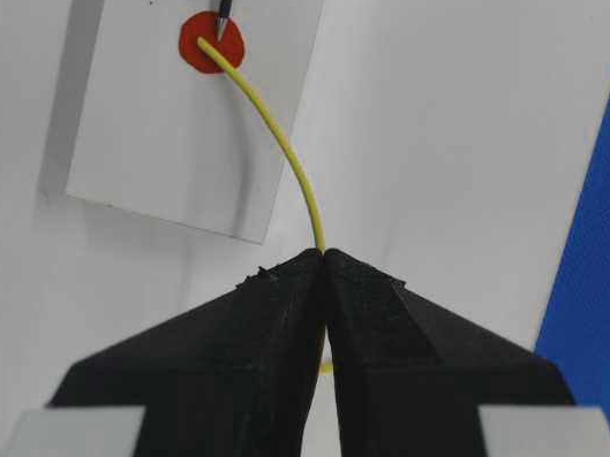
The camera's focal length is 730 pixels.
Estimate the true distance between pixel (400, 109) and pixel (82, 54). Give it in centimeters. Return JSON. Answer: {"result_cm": 9.1}
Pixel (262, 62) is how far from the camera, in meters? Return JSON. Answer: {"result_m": 0.191}
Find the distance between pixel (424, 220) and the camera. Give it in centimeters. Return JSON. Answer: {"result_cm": 22.3}
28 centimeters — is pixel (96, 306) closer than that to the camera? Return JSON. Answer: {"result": true}
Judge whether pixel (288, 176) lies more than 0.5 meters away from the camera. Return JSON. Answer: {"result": false}
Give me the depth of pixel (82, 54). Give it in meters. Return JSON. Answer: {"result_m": 0.204}
